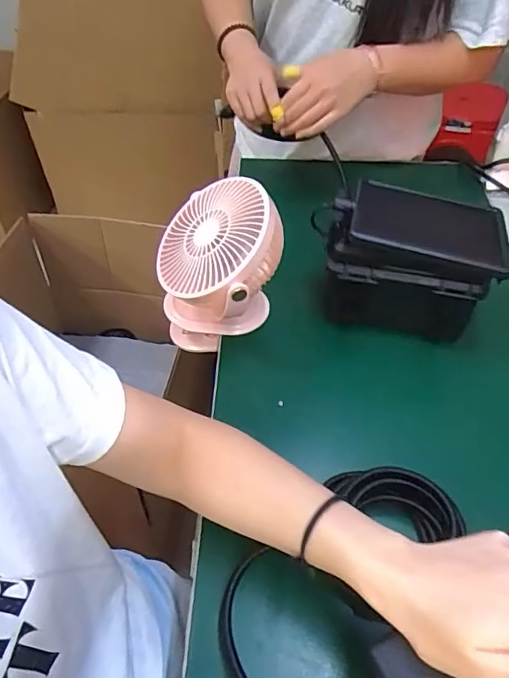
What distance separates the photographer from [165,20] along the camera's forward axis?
1.367 meters

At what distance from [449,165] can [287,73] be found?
0.324 meters

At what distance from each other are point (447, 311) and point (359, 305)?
0.318 ft

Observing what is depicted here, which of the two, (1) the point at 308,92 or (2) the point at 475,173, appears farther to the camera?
(2) the point at 475,173

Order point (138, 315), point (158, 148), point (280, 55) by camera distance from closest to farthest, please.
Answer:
point (280, 55) < point (138, 315) < point (158, 148)

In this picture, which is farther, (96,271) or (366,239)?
(96,271)

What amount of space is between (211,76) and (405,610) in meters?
1.451

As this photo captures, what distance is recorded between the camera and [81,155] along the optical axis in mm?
1600

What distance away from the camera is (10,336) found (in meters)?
0.310

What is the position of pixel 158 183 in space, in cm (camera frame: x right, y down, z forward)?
(-30.7, -49.5, 160.8)

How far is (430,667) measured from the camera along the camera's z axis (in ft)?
0.956

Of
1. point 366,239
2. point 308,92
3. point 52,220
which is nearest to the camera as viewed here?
point 366,239

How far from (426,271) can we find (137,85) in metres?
1.343

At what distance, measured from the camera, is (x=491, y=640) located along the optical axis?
26.4 centimetres

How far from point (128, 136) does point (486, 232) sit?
4.287 feet

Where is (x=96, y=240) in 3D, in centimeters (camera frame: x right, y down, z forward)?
(-38.2, -23.9, 122.2)

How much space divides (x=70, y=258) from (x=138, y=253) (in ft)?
0.586

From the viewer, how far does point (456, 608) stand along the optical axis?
0.281 metres

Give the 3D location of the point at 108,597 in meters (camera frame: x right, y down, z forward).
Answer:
(-0.134, 0.238, 0.465)

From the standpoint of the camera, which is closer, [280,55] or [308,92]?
[308,92]

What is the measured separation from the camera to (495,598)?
0.896 feet

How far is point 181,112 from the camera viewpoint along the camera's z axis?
1.536 metres

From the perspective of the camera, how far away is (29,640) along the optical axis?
31.5 cm
